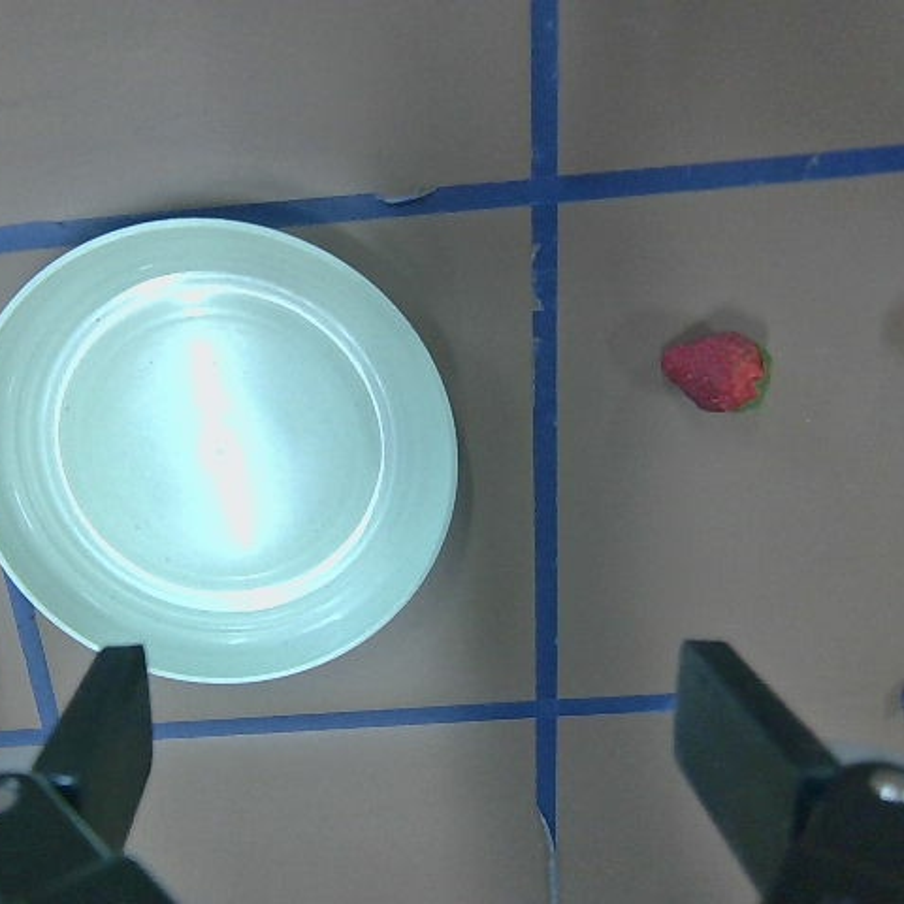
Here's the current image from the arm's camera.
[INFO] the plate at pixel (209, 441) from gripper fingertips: 22.1 centimetres
